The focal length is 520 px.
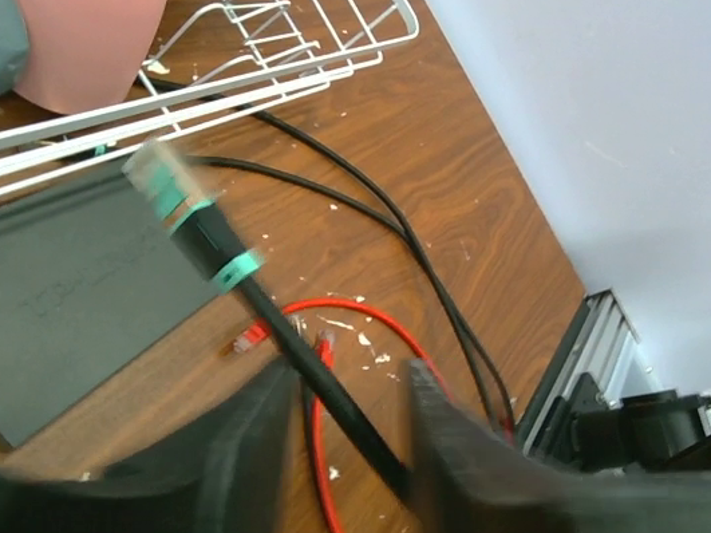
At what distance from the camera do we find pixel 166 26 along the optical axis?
394 millimetres

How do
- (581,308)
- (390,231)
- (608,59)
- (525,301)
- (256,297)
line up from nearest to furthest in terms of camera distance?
(256,297), (390,231), (525,301), (608,59), (581,308)

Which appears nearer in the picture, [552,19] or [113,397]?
[113,397]

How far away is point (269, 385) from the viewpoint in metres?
0.114

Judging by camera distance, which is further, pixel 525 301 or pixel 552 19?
pixel 552 19

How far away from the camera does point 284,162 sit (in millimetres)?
436

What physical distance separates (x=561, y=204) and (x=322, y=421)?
1.837 ft

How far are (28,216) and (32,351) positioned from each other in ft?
0.232

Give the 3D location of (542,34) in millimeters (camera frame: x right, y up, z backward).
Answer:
(254, 314, -698)

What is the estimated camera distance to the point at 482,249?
594mm

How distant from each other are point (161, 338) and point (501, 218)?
1.523 feet

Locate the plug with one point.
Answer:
[161,174]

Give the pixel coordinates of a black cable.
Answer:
(275, 335)

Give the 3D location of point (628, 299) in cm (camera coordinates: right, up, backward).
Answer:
(41.7, -5.0, -77.5)

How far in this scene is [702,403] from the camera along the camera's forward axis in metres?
0.463

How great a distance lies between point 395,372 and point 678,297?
526 mm

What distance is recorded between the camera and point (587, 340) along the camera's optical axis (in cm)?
68.6

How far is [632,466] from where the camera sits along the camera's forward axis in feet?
1.655

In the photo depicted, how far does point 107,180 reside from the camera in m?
0.306
